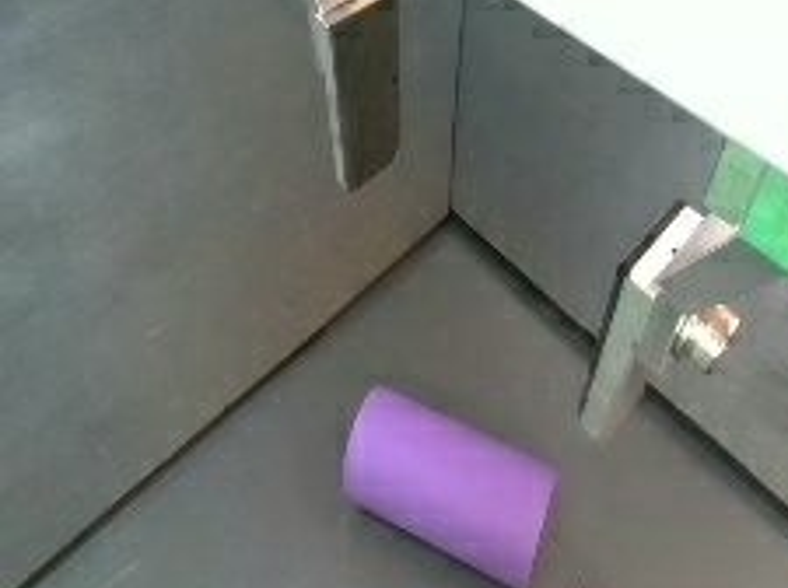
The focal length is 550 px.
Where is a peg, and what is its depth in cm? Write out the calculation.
Position in the image: (450, 491)
Opposite edges: (352, 438), (540, 532)
Apparent size = sqrt((540 - 352)^2 + (532 - 438)^2) = 210 px
Actual size: about 9.8 cm
Depth = focal length * actual size / apparent size = 550 * 9.8 / 210 = 25.7 cm
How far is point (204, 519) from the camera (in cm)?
30.6
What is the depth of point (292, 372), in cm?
35.1
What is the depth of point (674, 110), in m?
0.328
